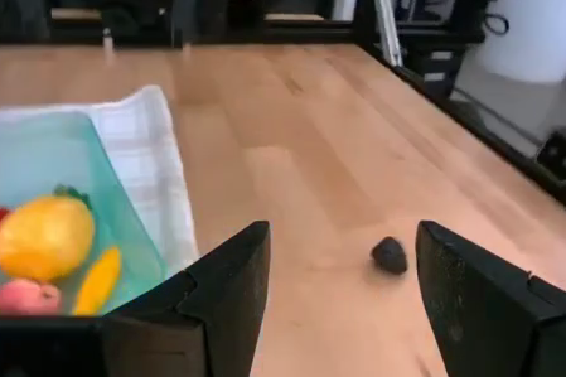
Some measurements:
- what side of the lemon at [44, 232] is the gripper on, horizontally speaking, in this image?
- Right
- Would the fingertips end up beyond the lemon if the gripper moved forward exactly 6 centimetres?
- No
